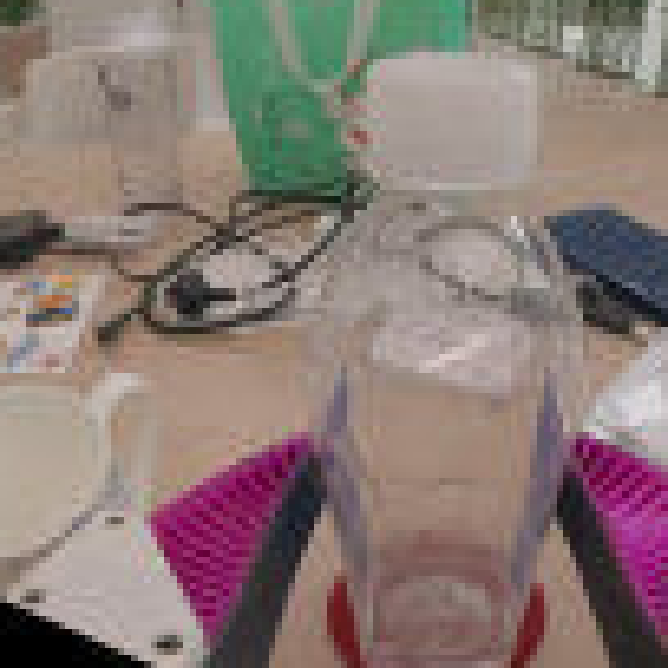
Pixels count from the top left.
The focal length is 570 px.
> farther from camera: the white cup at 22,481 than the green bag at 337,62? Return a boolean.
false
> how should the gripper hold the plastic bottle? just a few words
gently around the sides, don't crush it
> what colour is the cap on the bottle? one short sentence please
the bottle's cap is white.
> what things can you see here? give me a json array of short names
["clear bottle", "mug", "bag with handles", "clear tumbler", "black cable", "sticker sheet", "dark blue gridded object", "chair", "table"]
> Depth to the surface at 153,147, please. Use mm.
~563 millimeters
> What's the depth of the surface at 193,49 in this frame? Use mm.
~908 millimeters
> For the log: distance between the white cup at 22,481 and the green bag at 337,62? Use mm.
~468 millimeters
